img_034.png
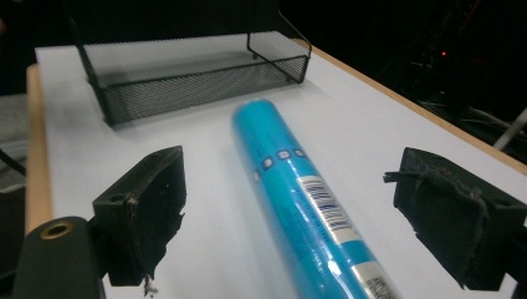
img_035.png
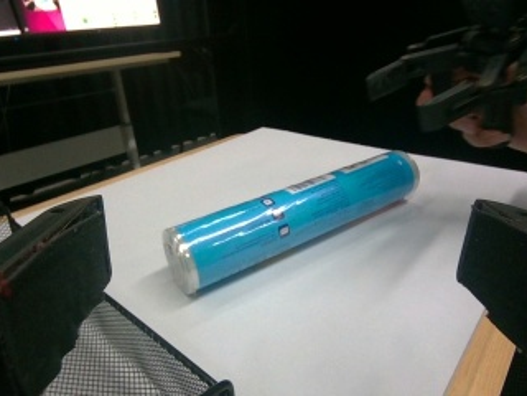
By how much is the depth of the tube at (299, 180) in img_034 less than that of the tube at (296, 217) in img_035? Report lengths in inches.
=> 5.1 inches
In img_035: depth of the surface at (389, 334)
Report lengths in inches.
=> 10.6 inches
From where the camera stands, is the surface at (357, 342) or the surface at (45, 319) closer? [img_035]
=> The surface at (45, 319)
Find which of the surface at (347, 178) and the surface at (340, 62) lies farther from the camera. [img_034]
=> The surface at (340, 62)
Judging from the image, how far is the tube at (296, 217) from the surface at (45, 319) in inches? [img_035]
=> 11.3 inches
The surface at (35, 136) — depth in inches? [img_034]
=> 11.9 inches
